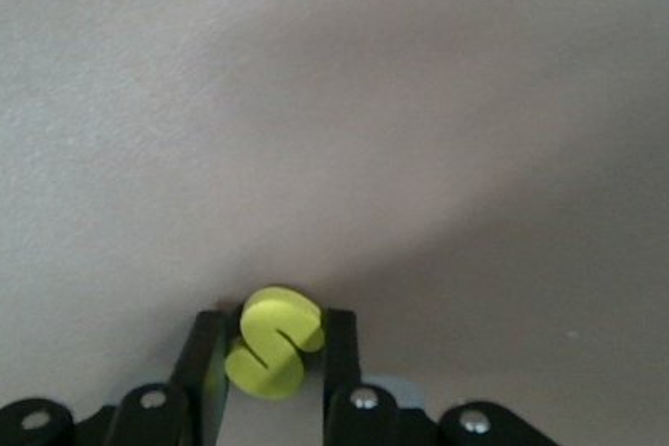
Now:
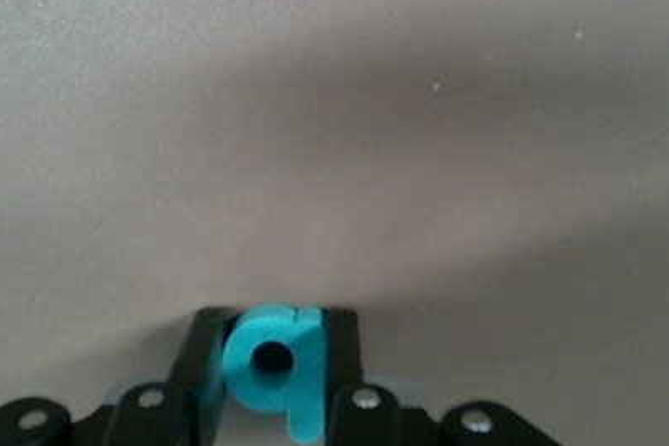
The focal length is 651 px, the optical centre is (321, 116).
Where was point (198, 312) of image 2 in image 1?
on the gripper
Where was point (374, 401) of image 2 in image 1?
on the gripper
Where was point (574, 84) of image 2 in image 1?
hidden
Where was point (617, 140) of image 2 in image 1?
out of view
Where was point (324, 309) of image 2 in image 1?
on the gripper
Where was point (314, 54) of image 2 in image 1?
out of view
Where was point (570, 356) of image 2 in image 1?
out of view
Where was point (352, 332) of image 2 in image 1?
on the gripper
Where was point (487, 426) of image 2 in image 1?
on the gripper
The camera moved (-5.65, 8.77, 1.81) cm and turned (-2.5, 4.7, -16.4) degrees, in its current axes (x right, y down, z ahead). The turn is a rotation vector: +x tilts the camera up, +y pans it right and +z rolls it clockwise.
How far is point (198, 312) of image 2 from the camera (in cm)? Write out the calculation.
In image 1: it moves with the camera, so can't triangulate
Estimated depth ≈ 15.5 cm
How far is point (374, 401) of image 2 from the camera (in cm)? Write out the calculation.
In image 1: it moves with the camera, so can't triangulate
Estimated depth ≈ 11.6 cm
